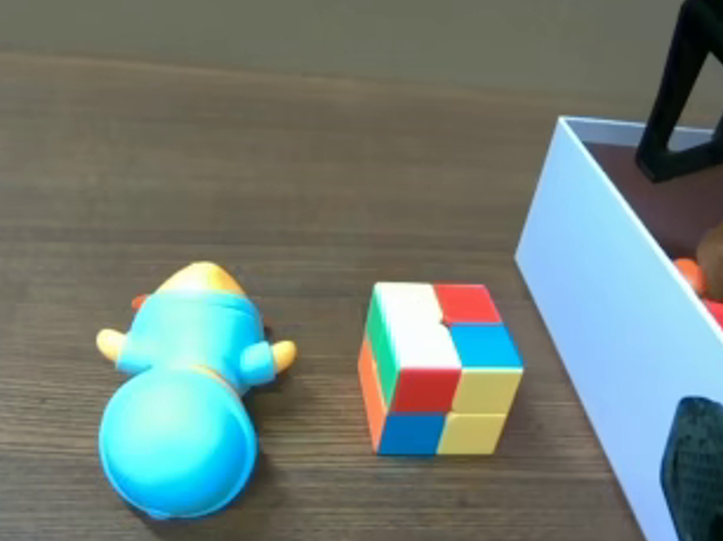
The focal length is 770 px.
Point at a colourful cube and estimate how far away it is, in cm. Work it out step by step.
Pixel: (439, 361)
Endpoints: (440, 285), (440, 452)
Size in the image = 452 - 285 = 167 px
Actual size ≈ 6.6 cm
Depth = focal length · actual size / size in the image = 770 · 6.6 / 167 = 30.4 cm
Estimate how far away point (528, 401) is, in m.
0.339
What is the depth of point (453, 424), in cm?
29.5
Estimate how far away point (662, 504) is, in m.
0.273
